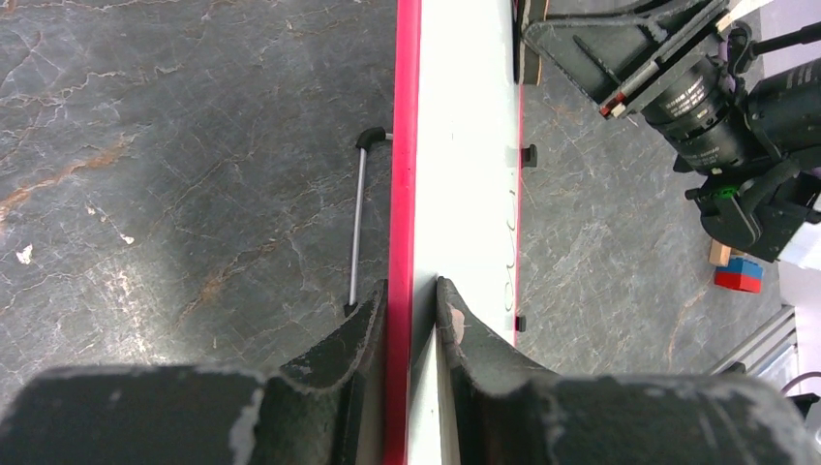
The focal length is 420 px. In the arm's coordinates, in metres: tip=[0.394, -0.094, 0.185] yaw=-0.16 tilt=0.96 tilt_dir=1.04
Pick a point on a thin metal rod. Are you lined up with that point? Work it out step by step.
Thin metal rod: at (363, 152)
Spot straight below the gripper: (302, 256)
Error right in the picture ~ 0.048 m
Error up in the picture ~ 0.080 m
Picture right, in the arm's axes = (cos(yaw), sin(yaw)) = (cos(-0.16), sin(-0.16)) = (0.987, -0.159)
Picture up, in the arm's axes = (-sin(yaw), cos(yaw)) = (0.159, 0.987)
Move = error right * picture right + error up * picture up = 0.048 * (0.987, -0.159) + 0.080 * (0.159, 0.987) = (0.060, 0.071) m
New position = tip + move = (0.394, -0.094) + (0.060, 0.071) = (0.454, -0.023) m
Distance to move = sqrt(0.060**2 + 0.071**2) = 0.093 m
Lined up (within 0.02 m)? 0.093 >= 0.02, so no
